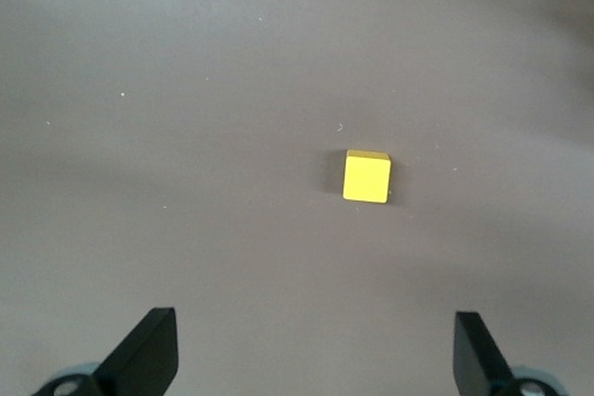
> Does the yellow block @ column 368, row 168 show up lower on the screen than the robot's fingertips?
no
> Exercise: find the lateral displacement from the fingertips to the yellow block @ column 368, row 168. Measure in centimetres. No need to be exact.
right 3
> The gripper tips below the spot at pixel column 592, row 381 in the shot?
no
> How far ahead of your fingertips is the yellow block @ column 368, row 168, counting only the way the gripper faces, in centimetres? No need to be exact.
37
